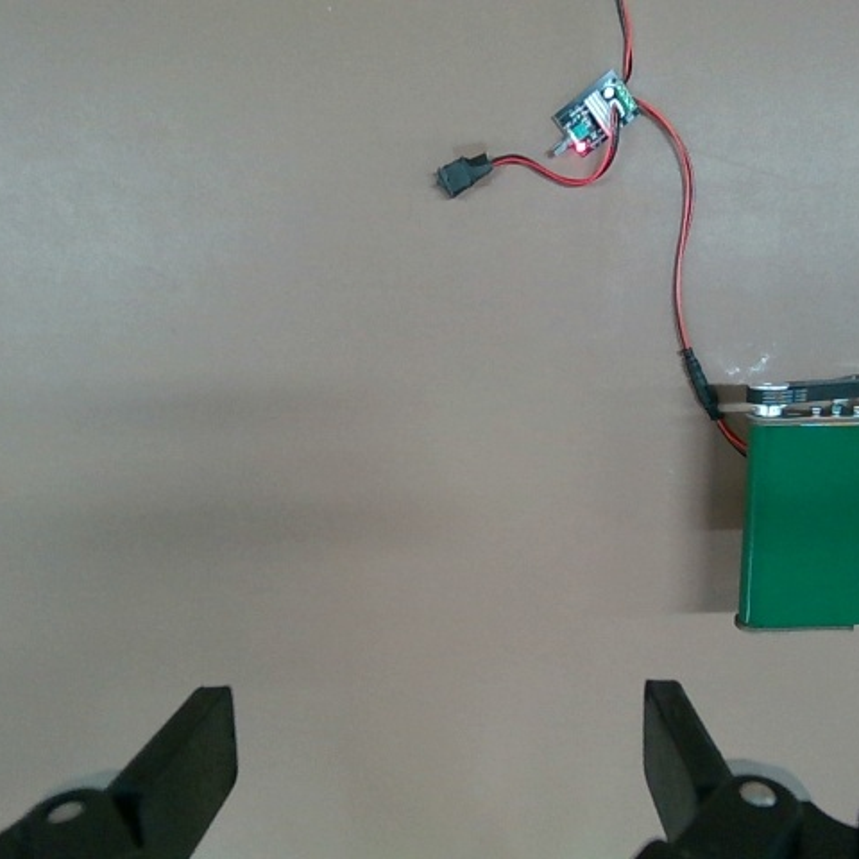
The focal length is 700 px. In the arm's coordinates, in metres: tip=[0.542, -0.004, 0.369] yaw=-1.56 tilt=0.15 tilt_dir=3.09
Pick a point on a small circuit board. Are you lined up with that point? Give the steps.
Small circuit board: pixel (582, 120)
Going straight down, the gripper lands at: (477, 404)
Gap right in the picture ≈ 0.078 m
Gap up in the picture ≈ 0.200 m
Picture right, in the arm's axes = (cos(yaw), sin(yaw)) = (cos(-1.56), sin(-1.56)) = (0.011, -1.000)
Picture up, in the arm's axes = (-sin(yaw), cos(yaw)) = (1.000, 0.011)
Move = gap right * picture right + gap up * picture up = 0.078 * (0.011, -1.000) + 0.200 * (1.000, 0.011) = (0.201, -0.076) m
New position = tip + move = (0.542, -0.004) + (0.201, -0.076) = (0.743, -0.080) m
Length of the move = sqrt(0.201^2 + (-0.076)^2) = 0.215 m
Lined up (within 0.02 m)? 0.215 >= 0.02, so no
